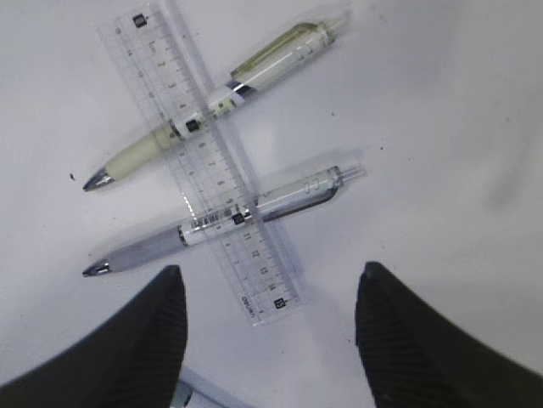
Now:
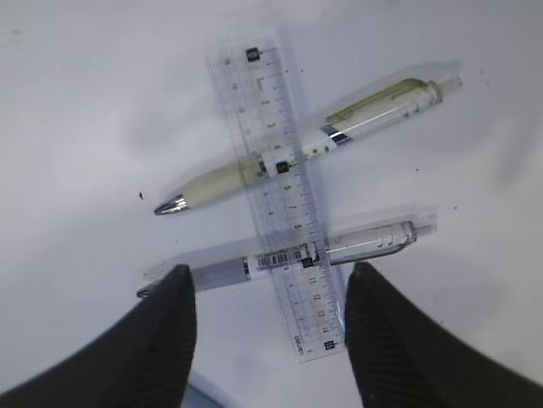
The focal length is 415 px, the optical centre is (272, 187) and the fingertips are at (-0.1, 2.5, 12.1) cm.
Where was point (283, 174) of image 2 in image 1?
[195, 132]
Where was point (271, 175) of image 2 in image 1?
[183, 135]
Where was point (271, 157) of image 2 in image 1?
[180, 117]
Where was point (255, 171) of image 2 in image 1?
[167, 133]
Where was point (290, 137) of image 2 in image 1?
[193, 94]
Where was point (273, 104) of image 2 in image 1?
[169, 64]
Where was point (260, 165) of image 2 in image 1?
[171, 127]
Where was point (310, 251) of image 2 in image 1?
[239, 206]
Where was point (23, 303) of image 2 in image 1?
out of view
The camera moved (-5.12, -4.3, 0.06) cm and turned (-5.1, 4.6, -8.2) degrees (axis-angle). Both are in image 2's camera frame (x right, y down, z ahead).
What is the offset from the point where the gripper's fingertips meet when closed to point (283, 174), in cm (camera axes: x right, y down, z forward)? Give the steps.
In image 1: (195, 132)
Lens distortion: small
Without the rotation = (195, 132) rotated by (5.1, -4.6, 8.2) degrees = (170, 79)
Shift in x = 170 - 283 = -113 px
Pixels from centre = 170 - 272 = -102 px
Depth = (focal length * move right - pixels from centre * move ahead) / shift = (415 * (-5.12) - (-102) * 0.06) / (-113) = (-2124.8 - (-6.12)) / (-113) = -2118.68 / (-113) = 18.7 cm
Right of the camera = (x - centre x) * depth / focal length = (283 - 272) * 18.7 / 415 = 0.5 cm
Down from the camera = (y - centre y) * depth / focal length = (174 - 187) * 18.7 / 415 = -0.6 cm
From the fingertips = (right, down, depth) - fingertips = (0.5, -0.6, 18.7) - (-0.1, 2.5, 12.1) = (0.6, -3.1, 6.6) cm
Between the fingers? no
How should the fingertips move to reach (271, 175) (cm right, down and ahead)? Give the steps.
In image 1: (183, 135)
Lens distortion: small
Without the rotation = (183, 135) rotated by (5.1, -4.6, 8.2) degrees = (157, 80)
Shift in x = 157 - 271 = -114 px
Pixels from centre = 157 - 272 = -115 px
Depth = (focal length * move right - pixels from centre * move ahead) / shift = (415 * (-5.12) - (-115) * 0.06) / (-114) = (-2124.8 - (-6.9)) / (-114) = -2117.9 / (-114) = 18.6 cm
Right of the camera = (x - centre x) * depth / focal length = (271 - 272) * 18.6 / 415 = 0.0 cm
Down from the camera = (y - centre y) * depth / focal length = (175 - 187) * 18.6 / 415 = -0.5 cm
From the fingertips = (right, down, depth) - fingertips = (0.0, -0.5, 18.6) - (-0.1, 2.5, 12.1) = (0.1, -3.0, 6.5) cm
Between the fingers? no
